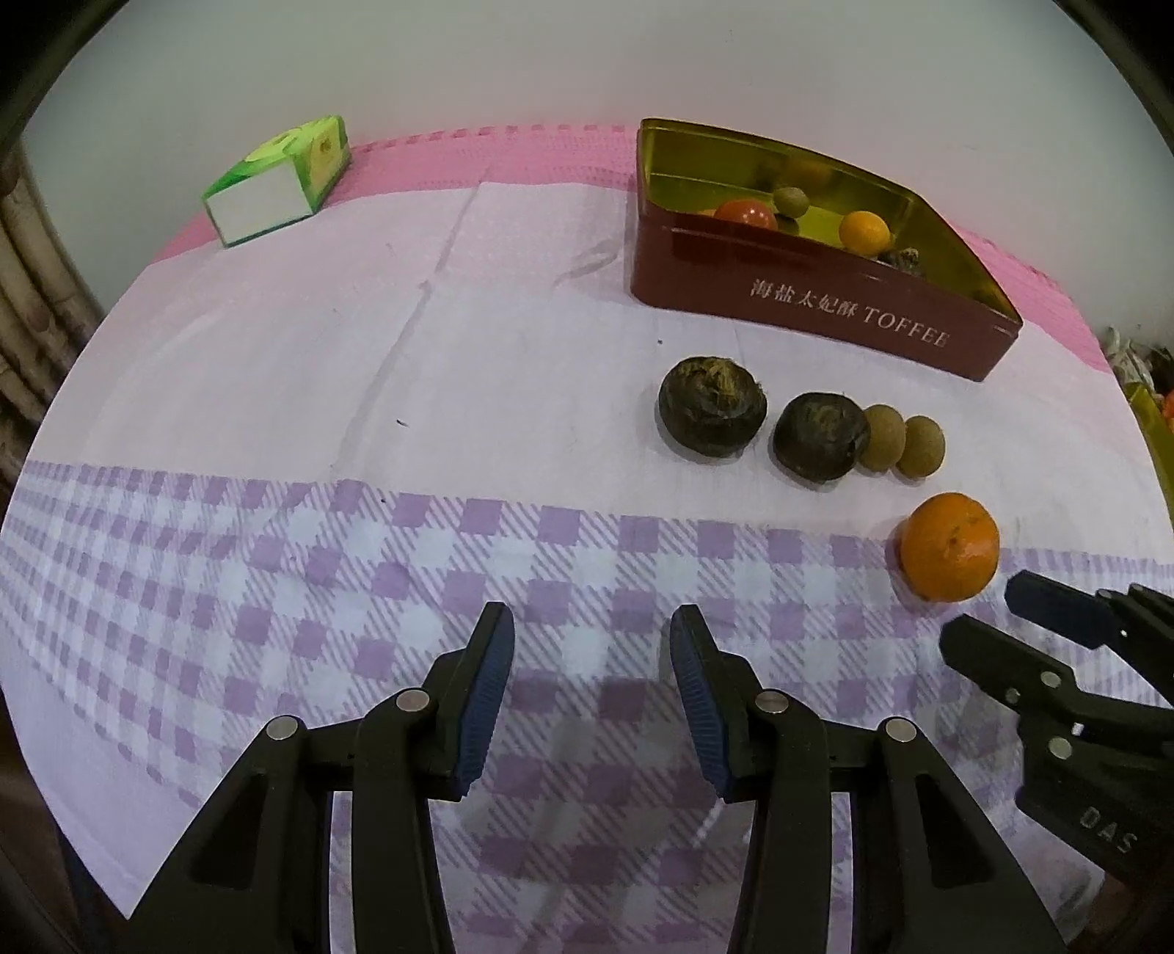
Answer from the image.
Toward the red tomato at 739,210, the orange at 952,534 must move in the image in this vertical direction: up.
For the red tomato at 739,210 versus the dark wrinkled fruit at 711,402 in the camera frame, the vertical direction is up.
The vertical direction in the picture that takes the small brown kiwi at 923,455 to the red tomato at 739,210 is up.
